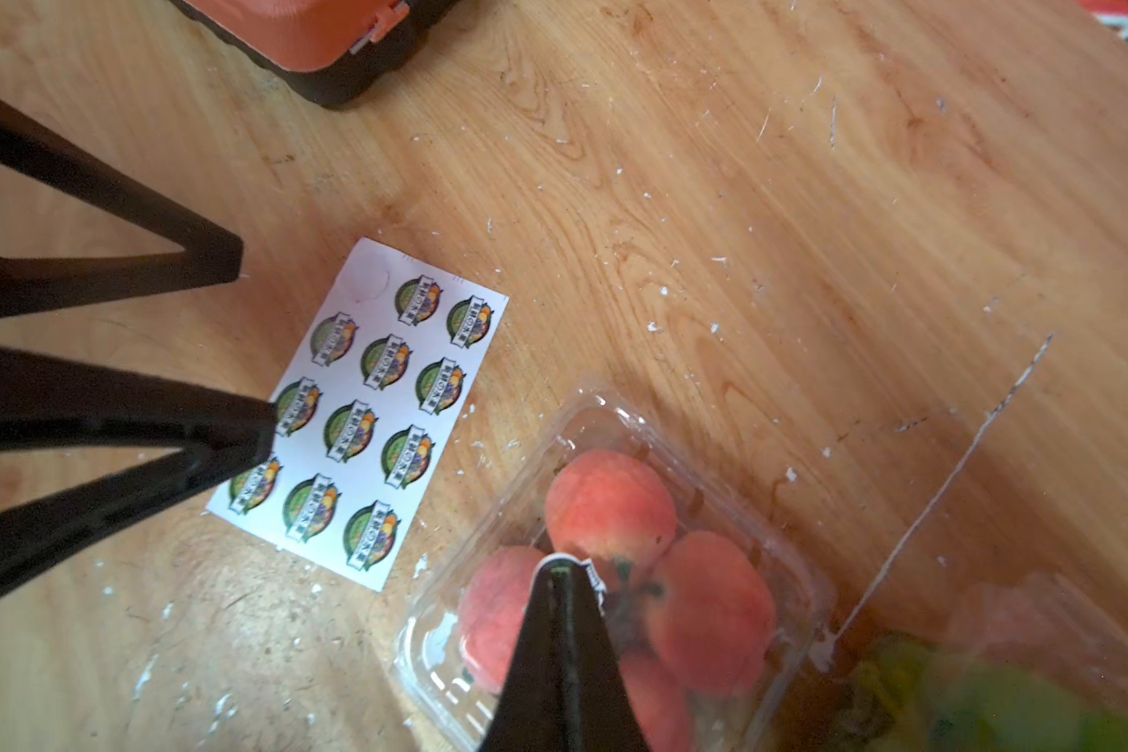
1. Tell which is farther away: the sticker sheet at (376, 401) or the desk at (772, 218).
desk
2. Width of the sticker sheet at (376, 401) please. Use mm. Leave out the unit.
76
